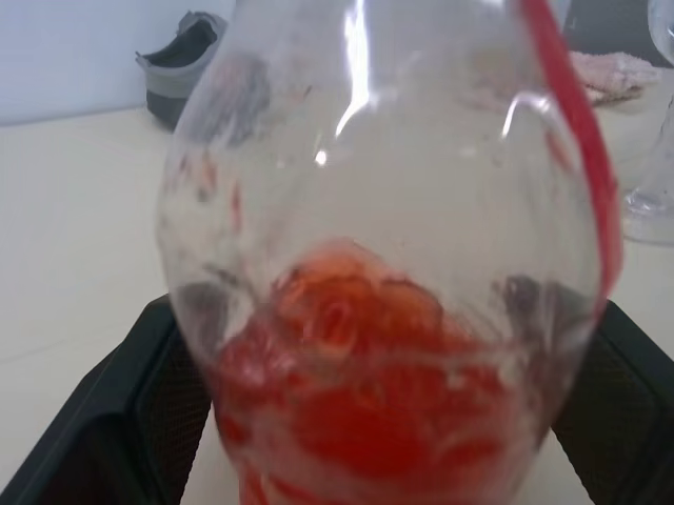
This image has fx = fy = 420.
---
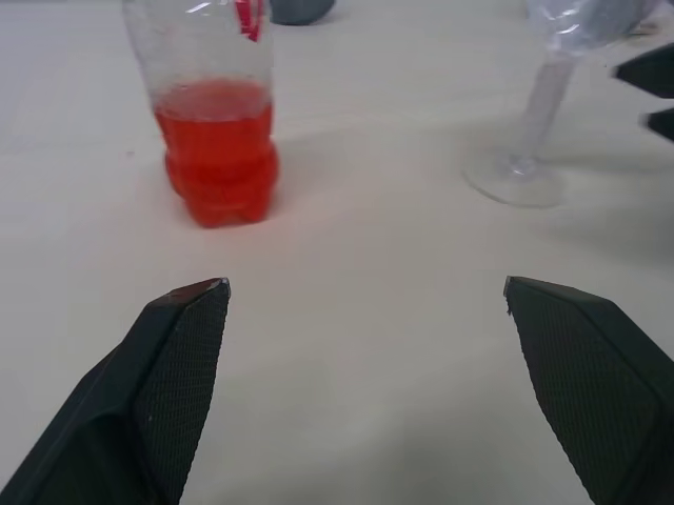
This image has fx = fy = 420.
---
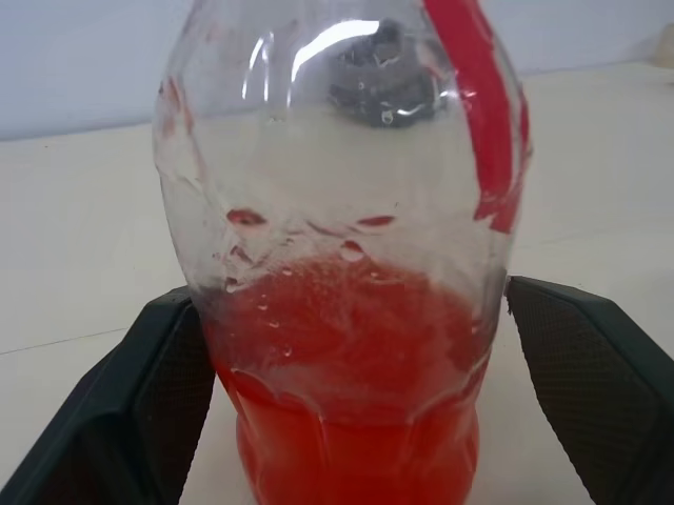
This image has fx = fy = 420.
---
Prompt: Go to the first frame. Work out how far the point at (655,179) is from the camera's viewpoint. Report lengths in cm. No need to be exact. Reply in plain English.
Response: The point at (655,179) appears at a camera distance of 26 cm.

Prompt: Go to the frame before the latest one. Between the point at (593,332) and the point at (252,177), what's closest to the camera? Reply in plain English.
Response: Of the point at (593,332) and the point at (252,177), the lower depth value goes to the point at (593,332).

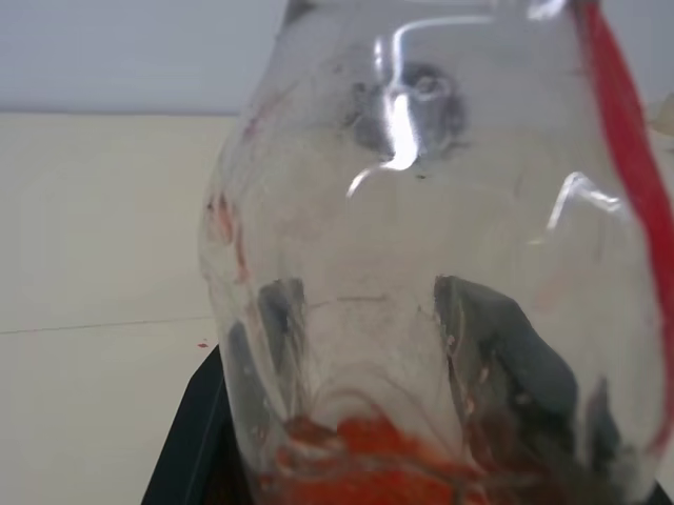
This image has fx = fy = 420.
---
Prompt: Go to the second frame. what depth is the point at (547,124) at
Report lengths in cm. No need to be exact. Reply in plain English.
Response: The depth at the point at (547,124) is 25 cm.

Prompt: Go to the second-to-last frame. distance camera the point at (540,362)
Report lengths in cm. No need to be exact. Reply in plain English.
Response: The z-distance from the camera to the point at (540,362) is 8 cm.

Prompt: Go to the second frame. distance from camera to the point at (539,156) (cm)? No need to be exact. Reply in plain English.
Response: The point at (539,156) has a depth from the camera of 30 cm.

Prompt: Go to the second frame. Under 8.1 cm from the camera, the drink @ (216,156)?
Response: no

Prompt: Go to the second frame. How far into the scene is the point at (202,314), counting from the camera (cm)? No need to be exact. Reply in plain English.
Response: The distance between the lens and the point at (202,314) is 9 cm.

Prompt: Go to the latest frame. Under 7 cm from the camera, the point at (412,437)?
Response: no

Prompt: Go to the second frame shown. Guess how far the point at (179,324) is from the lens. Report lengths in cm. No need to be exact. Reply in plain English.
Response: In camera coordinates, the point at (179,324) has a depth of 7 cm.

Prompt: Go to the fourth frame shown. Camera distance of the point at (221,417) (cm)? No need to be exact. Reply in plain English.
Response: The camera sees the point at (221,417) at a depth of 7 cm.

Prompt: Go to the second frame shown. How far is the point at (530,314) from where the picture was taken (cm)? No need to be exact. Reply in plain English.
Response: The image puts the point at (530,314) at a depth of 9 cm.

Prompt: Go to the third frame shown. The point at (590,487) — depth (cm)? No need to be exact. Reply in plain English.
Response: The depth of the point at (590,487) is 7 cm.

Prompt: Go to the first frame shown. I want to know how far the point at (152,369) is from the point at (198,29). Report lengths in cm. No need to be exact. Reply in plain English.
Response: distance from the point at (152,369) to the point at (198,29) is roughly 40 cm

